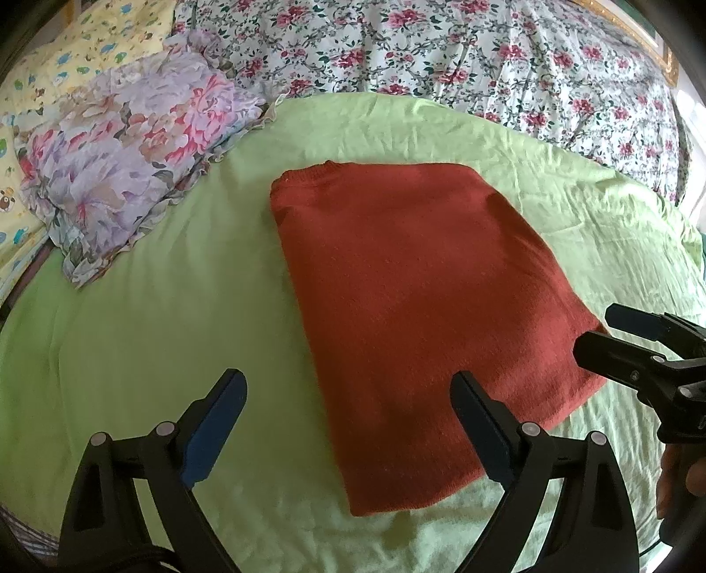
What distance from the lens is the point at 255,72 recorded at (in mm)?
353

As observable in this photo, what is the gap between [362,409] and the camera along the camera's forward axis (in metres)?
0.138

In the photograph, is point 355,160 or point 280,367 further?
point 355,160

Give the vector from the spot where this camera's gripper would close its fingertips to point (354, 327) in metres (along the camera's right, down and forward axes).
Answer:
(0.004, -0.016, 0.032)

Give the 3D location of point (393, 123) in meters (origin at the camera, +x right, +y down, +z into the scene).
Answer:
(0.069, -0.266, 0.359)

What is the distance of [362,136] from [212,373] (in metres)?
0.352

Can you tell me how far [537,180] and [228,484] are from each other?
52.4 cm

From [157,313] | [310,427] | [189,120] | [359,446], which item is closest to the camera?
[359,446]

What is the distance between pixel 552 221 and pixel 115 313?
0.550 m

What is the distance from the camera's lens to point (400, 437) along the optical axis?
12.9 cm

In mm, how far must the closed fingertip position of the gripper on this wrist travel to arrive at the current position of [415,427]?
51

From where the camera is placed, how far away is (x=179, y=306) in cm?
21.9

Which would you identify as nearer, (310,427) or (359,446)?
(359,446)

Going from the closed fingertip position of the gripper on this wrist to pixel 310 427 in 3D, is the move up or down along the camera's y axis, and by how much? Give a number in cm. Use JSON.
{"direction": "down", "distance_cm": 5.4}

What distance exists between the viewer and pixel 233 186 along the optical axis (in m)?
0.305

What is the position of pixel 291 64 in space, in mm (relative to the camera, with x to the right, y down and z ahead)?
(-101, -402, 340)

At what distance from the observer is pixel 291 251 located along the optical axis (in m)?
0.208

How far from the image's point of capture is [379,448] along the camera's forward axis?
0.418ft

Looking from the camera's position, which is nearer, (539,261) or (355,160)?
(539,261)

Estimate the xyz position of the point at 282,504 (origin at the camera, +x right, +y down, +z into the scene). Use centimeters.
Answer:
(-4.3, 13.6, 13.5)

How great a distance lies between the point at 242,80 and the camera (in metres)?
0.370

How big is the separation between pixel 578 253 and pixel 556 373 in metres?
0.227

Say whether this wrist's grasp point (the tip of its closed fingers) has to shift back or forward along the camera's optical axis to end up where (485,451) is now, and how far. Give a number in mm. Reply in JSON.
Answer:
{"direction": "back", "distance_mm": 61}

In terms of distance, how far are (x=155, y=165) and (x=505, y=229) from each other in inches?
16.36

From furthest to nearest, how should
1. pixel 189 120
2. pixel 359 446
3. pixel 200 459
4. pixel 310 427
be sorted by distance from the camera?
pixel 189 120, pixel 310 427, pixel 359 446, pixel 200 459

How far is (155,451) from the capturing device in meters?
0.053

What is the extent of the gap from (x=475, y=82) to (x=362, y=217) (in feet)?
1.192
